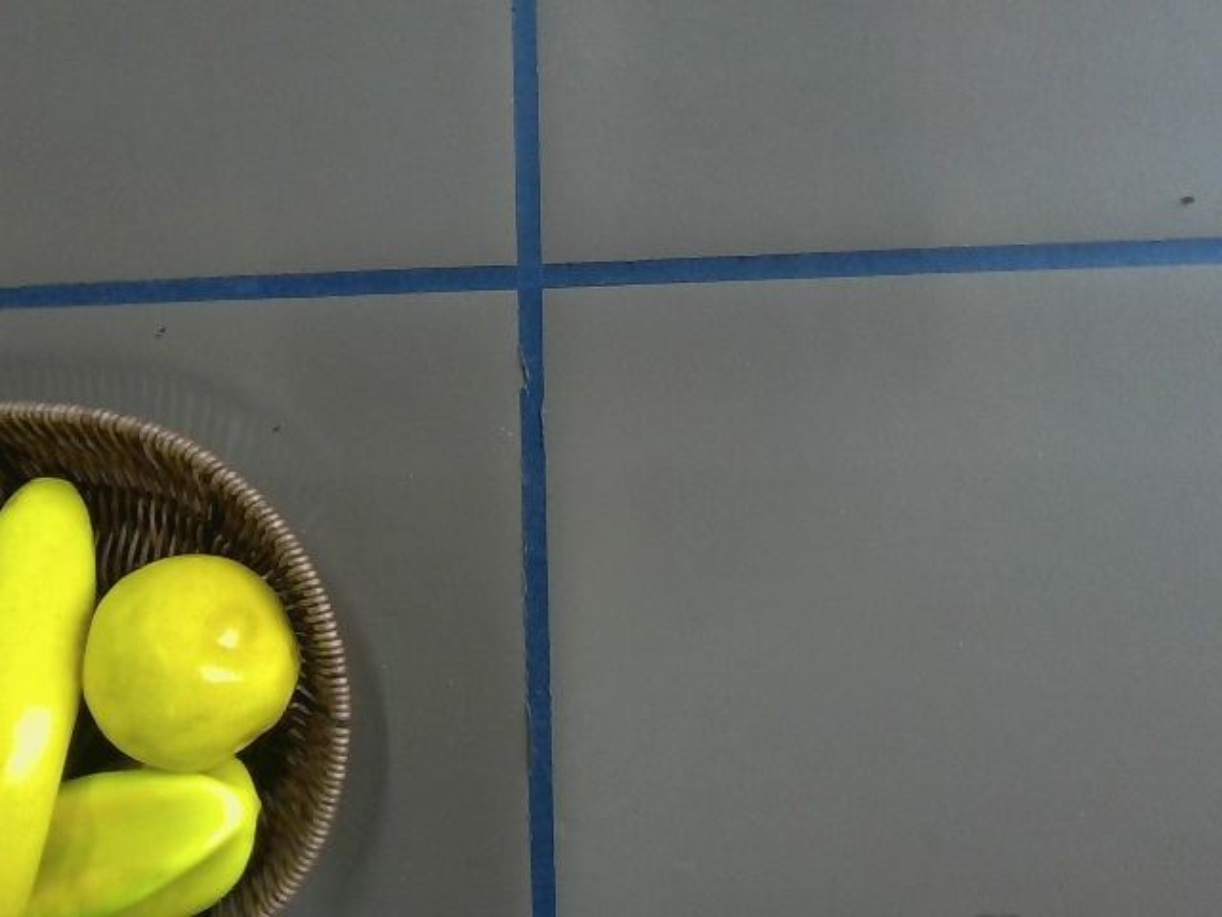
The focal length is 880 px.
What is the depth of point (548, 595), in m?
0.366
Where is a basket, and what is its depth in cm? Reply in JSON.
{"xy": [163, 497], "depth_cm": 36.5}
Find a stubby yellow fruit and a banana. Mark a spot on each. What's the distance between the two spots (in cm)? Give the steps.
Stubby yellow fruit: pixel (193, 660), depth ≈ 30.2 cm
Banana: pixel (48, 562), depth ≈ 32.3 cm
Offset across the image ≈ 7.1 cm
Depth offset = 32.3 − 30.2 = 2.1 cm
Distance = √(offset across the image² + depth offset²) = √(7.1² + 2.1²) = 7.4 cm
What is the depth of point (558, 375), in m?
0.363
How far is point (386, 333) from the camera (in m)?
0.368
